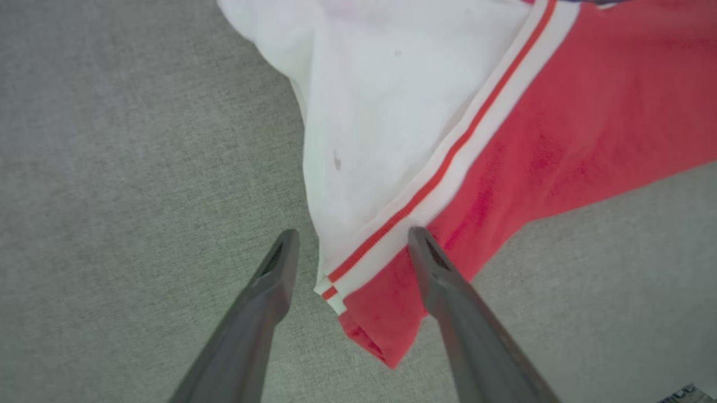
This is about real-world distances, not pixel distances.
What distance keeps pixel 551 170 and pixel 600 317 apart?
0.331 ft

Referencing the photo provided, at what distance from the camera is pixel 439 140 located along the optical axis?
0.426 feet

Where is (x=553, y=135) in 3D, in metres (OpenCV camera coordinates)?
(0.100, -0.028, 0.140)

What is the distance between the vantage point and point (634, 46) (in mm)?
145

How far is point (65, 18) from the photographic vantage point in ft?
0.484

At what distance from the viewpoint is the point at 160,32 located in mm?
146

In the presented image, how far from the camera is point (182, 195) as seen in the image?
145 millimetres

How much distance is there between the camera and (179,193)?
14.5cm

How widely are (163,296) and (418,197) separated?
5.68 inches

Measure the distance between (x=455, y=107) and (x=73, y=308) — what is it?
0.231 meters

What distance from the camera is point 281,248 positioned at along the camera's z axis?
96 millimetres

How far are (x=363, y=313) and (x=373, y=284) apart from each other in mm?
14

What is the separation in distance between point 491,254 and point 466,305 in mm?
84

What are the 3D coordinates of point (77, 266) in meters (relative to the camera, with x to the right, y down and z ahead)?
(-0.155, 0.043, 0.145)

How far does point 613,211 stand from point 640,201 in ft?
0.067

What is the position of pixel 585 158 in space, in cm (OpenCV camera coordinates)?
(12.3, -1.7, 14.6)

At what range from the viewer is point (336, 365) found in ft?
0.495

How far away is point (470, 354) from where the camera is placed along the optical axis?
6.1cm
